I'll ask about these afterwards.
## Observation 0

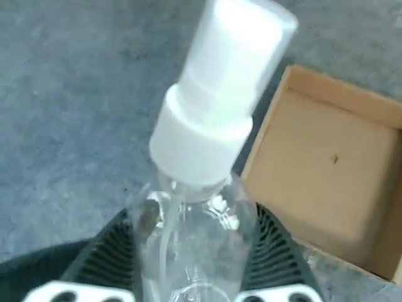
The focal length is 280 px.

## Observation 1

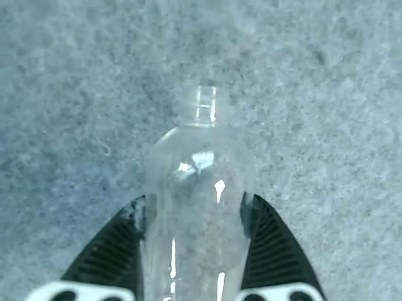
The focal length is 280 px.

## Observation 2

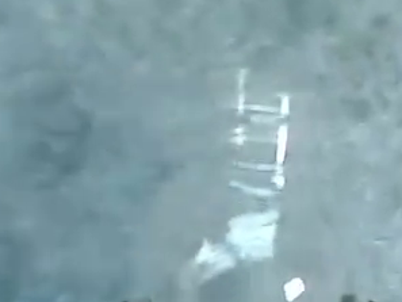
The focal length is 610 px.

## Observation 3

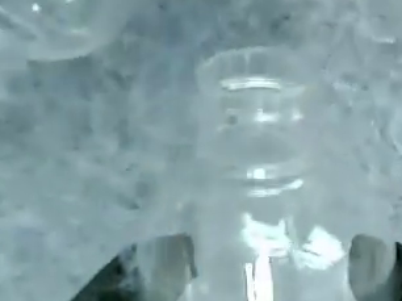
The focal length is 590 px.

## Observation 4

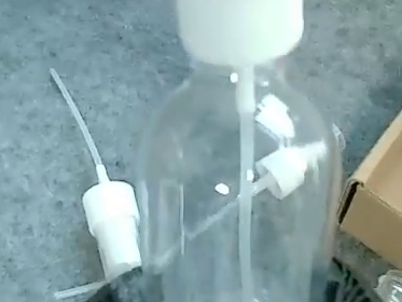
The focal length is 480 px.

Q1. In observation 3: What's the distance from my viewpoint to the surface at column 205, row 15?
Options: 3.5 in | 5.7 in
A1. 5.7 in

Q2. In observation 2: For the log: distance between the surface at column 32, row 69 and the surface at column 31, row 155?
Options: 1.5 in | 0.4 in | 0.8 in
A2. 0.8 in

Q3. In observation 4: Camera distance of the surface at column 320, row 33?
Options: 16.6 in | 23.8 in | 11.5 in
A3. 11.5 in

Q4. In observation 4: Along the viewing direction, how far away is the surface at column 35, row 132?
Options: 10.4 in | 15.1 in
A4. 10.4 in

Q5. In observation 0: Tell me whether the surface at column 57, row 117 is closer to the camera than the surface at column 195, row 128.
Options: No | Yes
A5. No

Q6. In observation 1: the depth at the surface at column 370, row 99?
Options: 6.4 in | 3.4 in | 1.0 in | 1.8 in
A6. 6.4 in

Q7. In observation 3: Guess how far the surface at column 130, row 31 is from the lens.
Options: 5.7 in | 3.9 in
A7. 5.7 in

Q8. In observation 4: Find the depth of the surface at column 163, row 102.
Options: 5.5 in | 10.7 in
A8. 10.7 in

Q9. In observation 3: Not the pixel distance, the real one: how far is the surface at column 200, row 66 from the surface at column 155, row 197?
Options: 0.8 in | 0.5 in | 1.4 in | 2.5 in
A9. 1.4 in

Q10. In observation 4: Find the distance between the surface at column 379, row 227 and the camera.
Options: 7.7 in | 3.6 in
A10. 7.7 in

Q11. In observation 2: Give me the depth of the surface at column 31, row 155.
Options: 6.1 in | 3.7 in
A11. 6.1 in

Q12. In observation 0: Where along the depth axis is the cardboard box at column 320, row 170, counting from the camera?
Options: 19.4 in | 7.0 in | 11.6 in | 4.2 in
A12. 11.6 in

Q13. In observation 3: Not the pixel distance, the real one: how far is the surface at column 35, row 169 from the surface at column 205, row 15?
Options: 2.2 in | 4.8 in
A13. 2.2 in

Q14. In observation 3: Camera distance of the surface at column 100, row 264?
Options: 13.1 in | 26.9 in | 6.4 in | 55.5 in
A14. 6.4 in

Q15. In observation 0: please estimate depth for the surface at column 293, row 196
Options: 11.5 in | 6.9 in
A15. 11.5 in

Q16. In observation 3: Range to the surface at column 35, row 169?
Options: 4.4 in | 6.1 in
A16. 6.1 in

